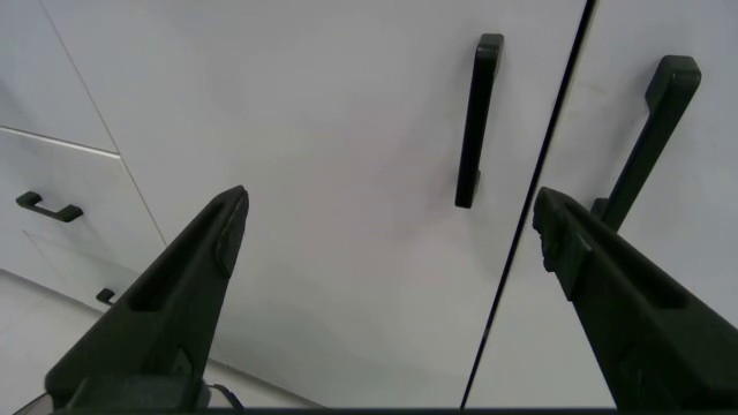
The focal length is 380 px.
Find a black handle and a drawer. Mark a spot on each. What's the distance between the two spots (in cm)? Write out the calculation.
Black handle: at (490, 44), depth ≈ 18.0 cm
Drawer: at (75, 174), depth ≈ 46.0 cm
Difference in the image plane ≈ 41.6 cm
Depth difference = 46.0 - 18.0 = 28.0 cm
Straight-line distance = √(difference in the image plane² + depth difference²) = √(41.6² + 28.0²) = 50.1 cm
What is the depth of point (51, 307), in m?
0.885
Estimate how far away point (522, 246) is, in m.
0.269
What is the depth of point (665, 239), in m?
0.225
